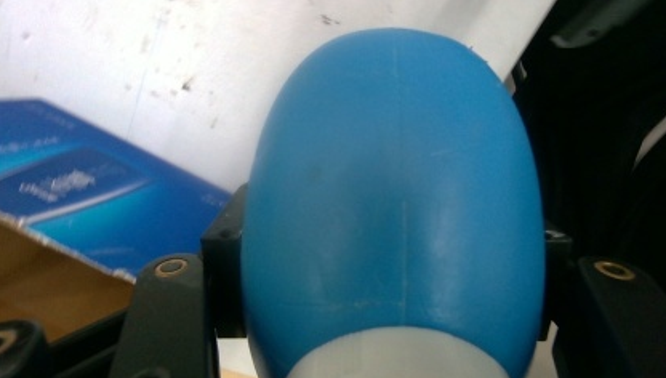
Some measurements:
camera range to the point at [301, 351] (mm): 64
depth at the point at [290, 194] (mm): 70
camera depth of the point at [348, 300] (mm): 62
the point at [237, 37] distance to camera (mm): 312
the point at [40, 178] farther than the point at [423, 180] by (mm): 177
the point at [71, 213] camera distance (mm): 227
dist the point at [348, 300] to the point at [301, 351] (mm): 13
